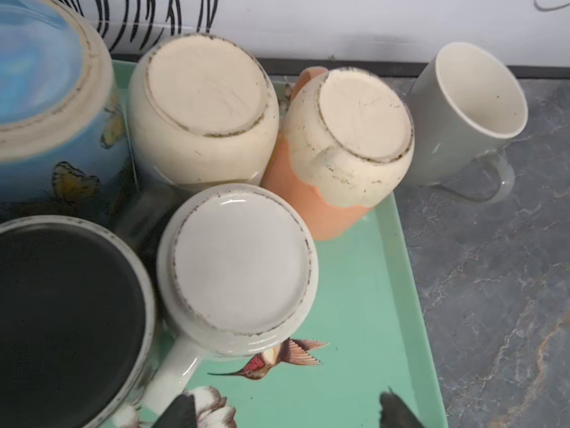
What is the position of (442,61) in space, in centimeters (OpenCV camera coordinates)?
(11.8, -10.7, 25.8)

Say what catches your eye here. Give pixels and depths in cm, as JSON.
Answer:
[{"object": "black mug", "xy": [22, 336], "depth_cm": 12.3}]

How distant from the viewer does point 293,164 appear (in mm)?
220

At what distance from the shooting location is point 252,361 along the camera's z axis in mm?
233

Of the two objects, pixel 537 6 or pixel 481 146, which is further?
pixel 537 6

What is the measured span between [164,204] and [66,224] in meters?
0.045

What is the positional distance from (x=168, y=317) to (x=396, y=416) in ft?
0.367

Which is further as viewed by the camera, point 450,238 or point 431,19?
point 431,19

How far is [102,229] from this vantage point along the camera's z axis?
0.466ft

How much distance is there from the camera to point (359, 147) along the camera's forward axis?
0.204 metres

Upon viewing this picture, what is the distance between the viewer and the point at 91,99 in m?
0.146

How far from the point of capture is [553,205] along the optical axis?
38.5 cm

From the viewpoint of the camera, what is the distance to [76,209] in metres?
0.178

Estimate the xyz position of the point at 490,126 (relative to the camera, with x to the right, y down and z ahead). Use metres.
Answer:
(0.164, -0.065, 0.274)

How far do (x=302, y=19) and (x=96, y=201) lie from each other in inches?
10.40

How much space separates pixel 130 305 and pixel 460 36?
0.461 meters

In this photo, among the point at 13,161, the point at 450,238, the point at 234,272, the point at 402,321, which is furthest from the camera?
the point at 450,238

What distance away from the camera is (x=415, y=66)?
1.409 ft
